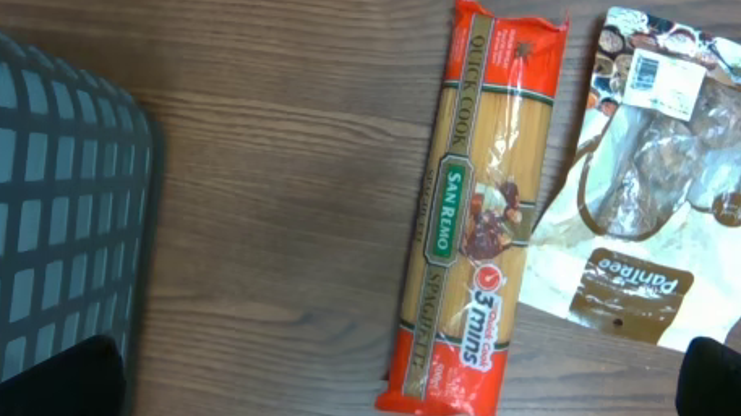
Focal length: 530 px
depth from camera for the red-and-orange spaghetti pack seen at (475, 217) About 0.368 metres
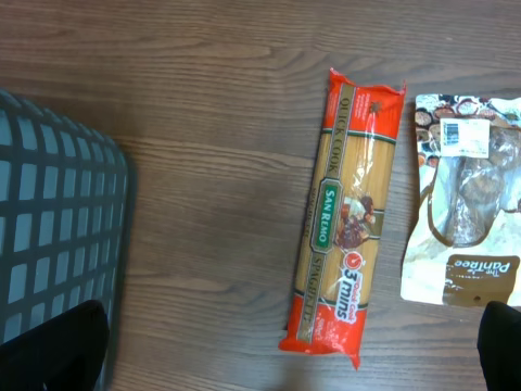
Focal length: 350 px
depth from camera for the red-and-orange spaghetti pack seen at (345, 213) About 0.368 metres
